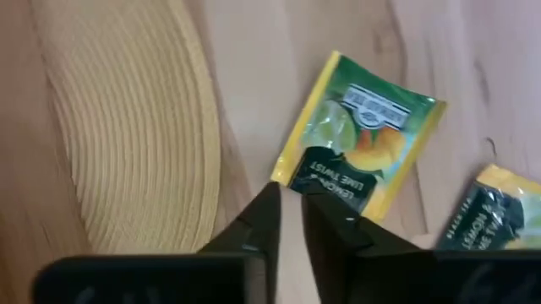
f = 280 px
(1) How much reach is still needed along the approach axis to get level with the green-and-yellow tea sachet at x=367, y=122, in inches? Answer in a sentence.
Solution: The forward offset of the green-and-yellow tea sachet at x=367, y=122 from the gripper's fingertips along the gripper's pointing direction is 1.7 inches.
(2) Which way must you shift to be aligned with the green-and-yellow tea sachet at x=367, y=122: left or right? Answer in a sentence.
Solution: To bring the tool in line with the green-and-yellow tea sachet at x=367, y=122, nudge it right.
